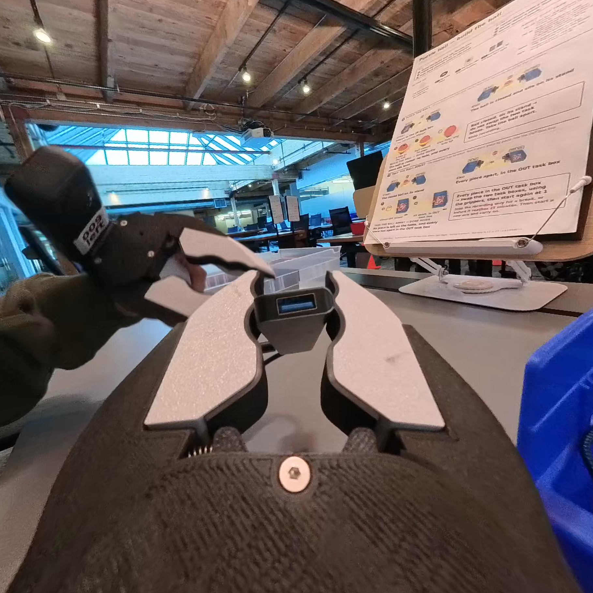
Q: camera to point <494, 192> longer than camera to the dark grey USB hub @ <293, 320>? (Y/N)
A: Y
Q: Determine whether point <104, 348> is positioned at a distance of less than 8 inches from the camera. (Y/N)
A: N
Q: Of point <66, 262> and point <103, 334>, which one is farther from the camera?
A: point <66, 262>
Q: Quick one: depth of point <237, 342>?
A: about 3.4 inches
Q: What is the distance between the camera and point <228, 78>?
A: about 177.2 inches
